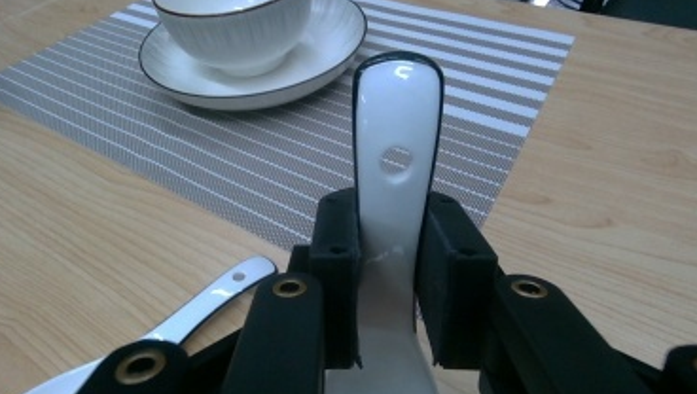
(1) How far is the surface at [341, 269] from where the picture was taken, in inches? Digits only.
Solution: 3
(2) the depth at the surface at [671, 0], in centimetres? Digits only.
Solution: 74
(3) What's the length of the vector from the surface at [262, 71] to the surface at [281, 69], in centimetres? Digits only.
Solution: 2
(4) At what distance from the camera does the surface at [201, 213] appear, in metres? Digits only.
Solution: 0.25
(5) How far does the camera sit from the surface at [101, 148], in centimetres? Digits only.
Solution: 30
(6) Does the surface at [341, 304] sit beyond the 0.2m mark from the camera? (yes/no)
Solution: no
